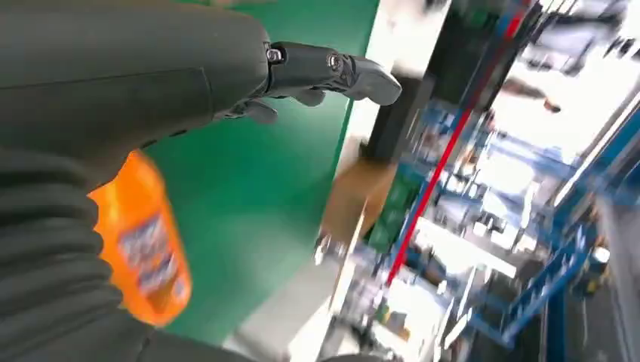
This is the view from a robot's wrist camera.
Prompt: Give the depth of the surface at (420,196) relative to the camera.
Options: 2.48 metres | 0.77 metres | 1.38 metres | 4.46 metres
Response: 2.48 metres

